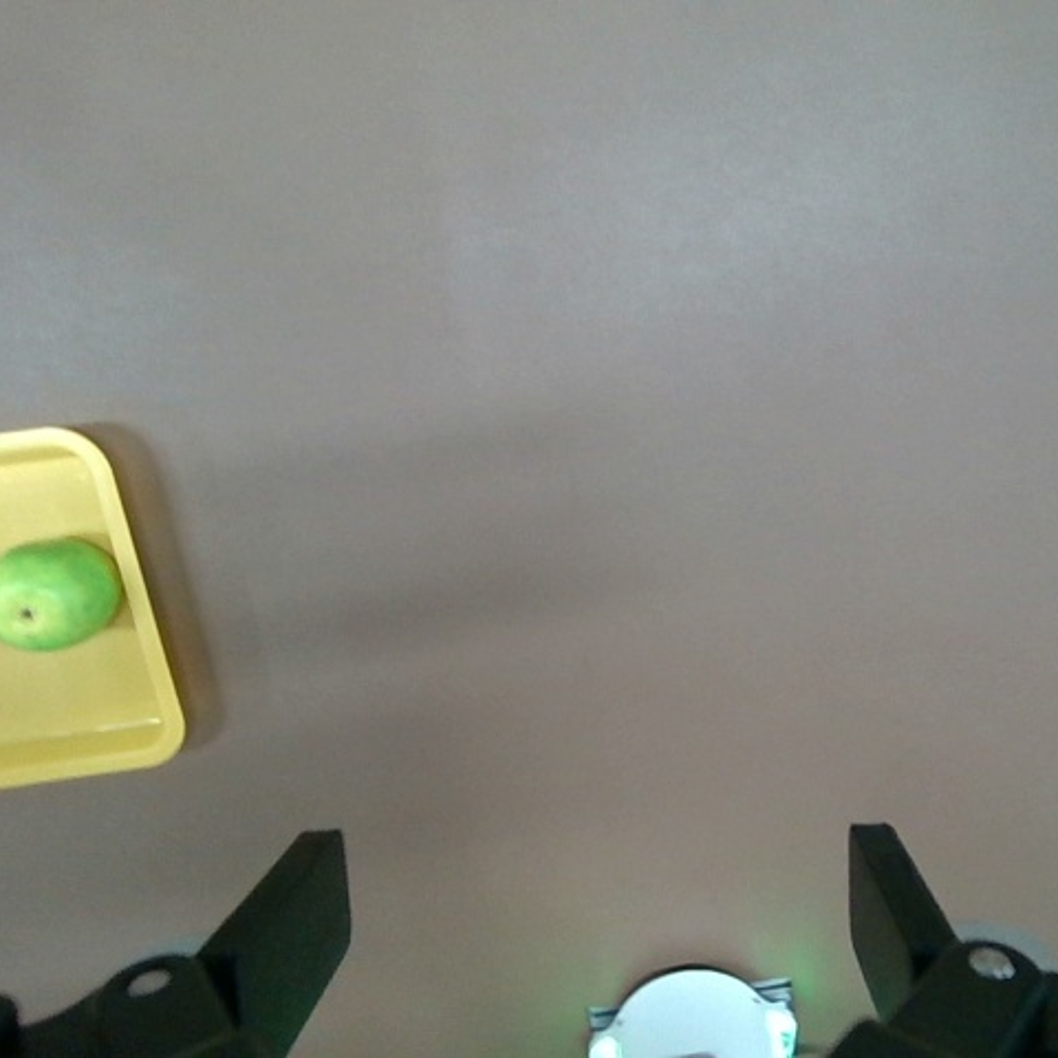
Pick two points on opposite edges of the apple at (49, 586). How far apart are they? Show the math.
Actual size ≈ 7.7 cm
Endpoints: (44, 540), (57, 650)
Apparent size = √((57 - 44)² + (650 - 540)²) = 111 px
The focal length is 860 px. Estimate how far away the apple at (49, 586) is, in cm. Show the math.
Distance from the camera = focal length · actual size / apparent size = 860 · 7.7 / 111 = 59.7 cm
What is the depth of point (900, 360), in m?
0.639
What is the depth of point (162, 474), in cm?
62.6
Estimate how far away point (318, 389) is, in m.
0.618
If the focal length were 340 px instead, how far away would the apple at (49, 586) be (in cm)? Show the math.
Distance from the camera = focal length · actual size / apparent size = 340 · 7.7 / 111 = 23.6 cm
